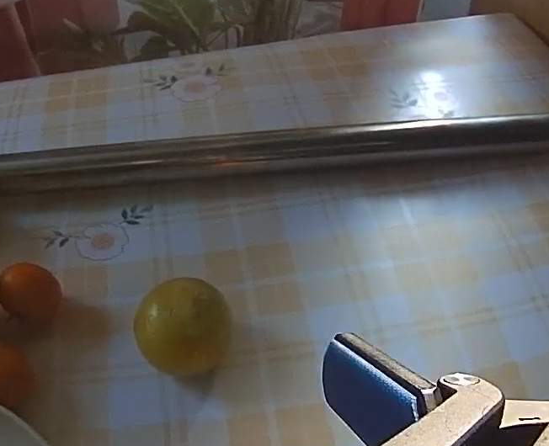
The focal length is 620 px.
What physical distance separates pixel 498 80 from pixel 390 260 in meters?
0.23

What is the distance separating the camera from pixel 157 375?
0.31 metres

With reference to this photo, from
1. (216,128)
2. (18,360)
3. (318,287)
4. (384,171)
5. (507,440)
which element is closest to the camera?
(507,440)

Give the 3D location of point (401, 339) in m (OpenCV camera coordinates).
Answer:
(0.068, 0.060, 0.325)

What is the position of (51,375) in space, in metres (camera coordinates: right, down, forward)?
(-0.111, 0.080, 0.303)

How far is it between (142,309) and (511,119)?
279 millimetres

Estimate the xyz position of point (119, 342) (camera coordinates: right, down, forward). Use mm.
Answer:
(-79, 63, 320)

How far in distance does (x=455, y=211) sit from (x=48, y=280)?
0.25 m

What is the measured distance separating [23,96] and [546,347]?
1.389ft

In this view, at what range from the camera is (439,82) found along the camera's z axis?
48.8cm

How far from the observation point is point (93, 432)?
28.3 centimetres

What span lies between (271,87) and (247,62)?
0.04 m

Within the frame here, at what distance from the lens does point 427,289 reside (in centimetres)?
34.8

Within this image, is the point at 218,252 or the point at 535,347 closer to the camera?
the point at 535,347

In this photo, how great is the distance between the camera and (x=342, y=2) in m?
0.75

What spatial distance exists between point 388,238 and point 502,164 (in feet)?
0.37

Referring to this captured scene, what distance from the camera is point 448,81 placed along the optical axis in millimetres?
490

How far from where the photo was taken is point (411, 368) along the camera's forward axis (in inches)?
12.35

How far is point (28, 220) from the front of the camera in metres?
0.38

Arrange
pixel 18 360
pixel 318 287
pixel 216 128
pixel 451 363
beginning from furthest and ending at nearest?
pixel 216 128 > pixel 318 287 > pixel 451 363 > pixel 18 360

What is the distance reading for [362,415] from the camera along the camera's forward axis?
12.0 centimetres

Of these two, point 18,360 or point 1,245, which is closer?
point 18,360

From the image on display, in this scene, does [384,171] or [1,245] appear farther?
[384,171]
